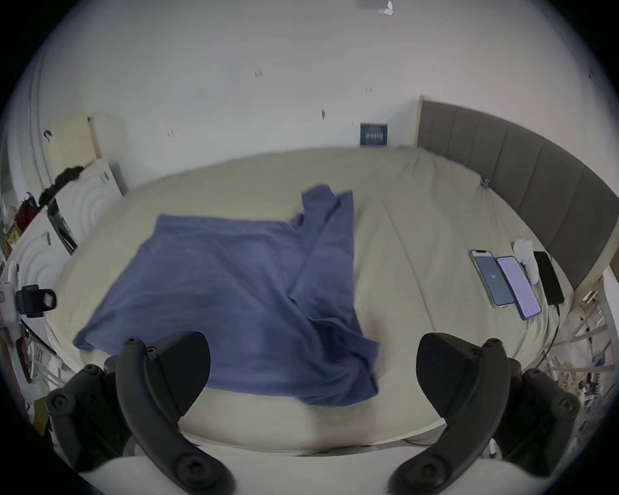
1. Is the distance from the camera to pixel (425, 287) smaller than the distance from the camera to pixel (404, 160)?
Yes
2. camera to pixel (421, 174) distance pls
That's 64.1 cm.
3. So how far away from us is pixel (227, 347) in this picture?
Close to 24.0 cm.
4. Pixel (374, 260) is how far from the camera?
Pixel (374, 260) sits about 35.5 cm away.
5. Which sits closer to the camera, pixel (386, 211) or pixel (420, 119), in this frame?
Pixel (386, 211) is in front.
